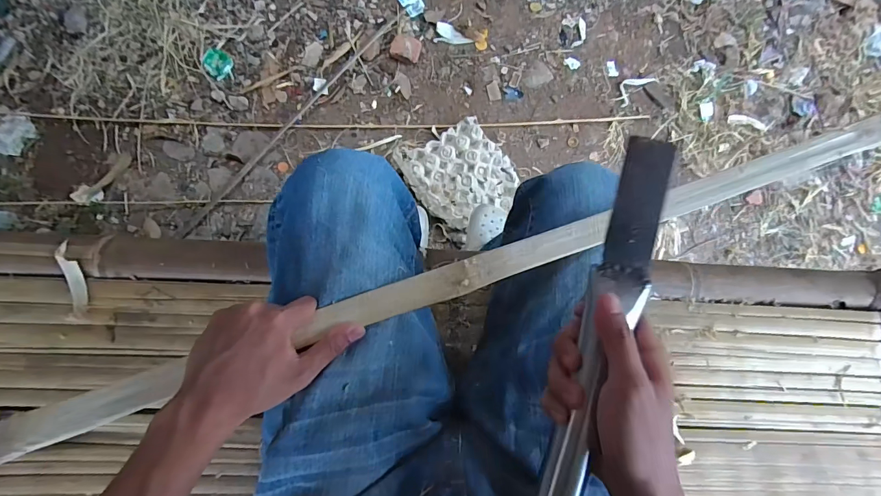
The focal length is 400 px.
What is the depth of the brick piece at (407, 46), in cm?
118.8
